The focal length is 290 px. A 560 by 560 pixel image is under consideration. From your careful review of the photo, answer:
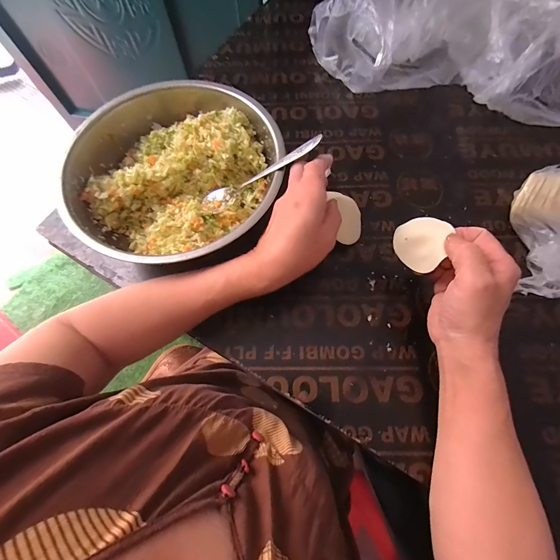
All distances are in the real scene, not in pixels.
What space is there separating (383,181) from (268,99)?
0.758ft

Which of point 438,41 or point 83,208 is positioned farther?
point 438,41

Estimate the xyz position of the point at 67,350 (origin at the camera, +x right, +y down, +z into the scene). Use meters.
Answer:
(-0.182, 0.060, 0.250)

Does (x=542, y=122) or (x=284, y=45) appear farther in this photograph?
(x=284, y=45)

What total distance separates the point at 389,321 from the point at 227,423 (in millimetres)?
207

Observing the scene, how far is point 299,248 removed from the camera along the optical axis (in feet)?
0.888

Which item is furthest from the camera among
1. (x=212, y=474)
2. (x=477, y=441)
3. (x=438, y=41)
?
(x=438, y=41)

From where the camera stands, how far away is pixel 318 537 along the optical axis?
21.5 centimetres

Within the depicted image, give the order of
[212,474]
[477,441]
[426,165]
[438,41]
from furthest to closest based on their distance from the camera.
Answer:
1. [438,41]
2. [426,165]
3. [477,441]
4. [212,474]

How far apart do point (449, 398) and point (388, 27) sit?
394mm

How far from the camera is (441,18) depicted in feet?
1.426

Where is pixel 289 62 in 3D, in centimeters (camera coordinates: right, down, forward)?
(1.6, -37.4, 50.1)

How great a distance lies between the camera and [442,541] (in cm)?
24.8

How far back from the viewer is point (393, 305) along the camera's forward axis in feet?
1.139

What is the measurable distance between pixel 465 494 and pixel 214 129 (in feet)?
1.471

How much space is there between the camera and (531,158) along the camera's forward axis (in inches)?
16.13

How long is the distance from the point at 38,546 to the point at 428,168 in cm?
50.9

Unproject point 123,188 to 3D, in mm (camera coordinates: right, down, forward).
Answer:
(-191, -112, 356)

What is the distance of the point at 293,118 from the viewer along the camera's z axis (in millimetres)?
456

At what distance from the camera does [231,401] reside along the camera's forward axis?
0.288 meters

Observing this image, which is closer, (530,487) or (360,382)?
(530,487)

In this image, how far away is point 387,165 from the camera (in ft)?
1.367

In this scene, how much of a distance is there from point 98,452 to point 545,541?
326 mm
